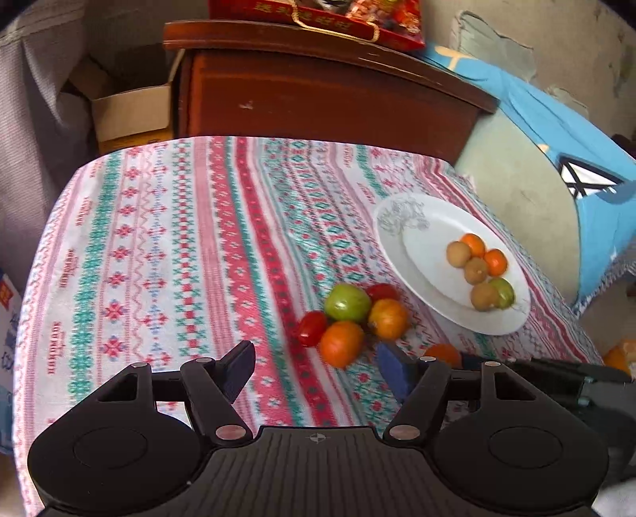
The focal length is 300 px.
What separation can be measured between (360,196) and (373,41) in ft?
1.012

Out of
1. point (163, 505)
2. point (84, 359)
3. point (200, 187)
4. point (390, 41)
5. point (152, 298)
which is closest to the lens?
point (163, 505)

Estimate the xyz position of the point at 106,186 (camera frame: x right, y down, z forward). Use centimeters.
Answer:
(-22.4, -9.2, 24.2)

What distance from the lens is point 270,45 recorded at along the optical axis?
0.228 meters

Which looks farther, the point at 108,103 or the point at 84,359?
the point at 108,103

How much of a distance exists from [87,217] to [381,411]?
0.300 m

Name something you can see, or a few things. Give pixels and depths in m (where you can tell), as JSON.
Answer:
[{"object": "blue cushion", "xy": [557, 131]}, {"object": "dark wooden cabinet", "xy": [318, 92], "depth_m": 0.300}, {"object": "plate", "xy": [421, 247], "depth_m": 0.298}, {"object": "red gift bag", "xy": [318, 15]}, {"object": "cardboard box", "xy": [131, 115], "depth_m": 0.325}]

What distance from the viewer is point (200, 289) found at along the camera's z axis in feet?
0.669

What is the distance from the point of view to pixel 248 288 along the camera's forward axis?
21.4cm

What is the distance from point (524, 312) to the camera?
25.9 cm

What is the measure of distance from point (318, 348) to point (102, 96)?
500 mm

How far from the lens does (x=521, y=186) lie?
0.378 meters

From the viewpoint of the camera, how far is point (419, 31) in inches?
15.77

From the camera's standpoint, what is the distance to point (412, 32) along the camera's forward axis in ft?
1.319

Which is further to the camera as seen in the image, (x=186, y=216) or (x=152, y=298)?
(x=186, y=216)

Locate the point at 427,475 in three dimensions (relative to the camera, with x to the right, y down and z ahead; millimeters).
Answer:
(21, 39, 45)

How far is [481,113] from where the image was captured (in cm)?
41.2

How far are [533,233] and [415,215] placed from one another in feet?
0.734
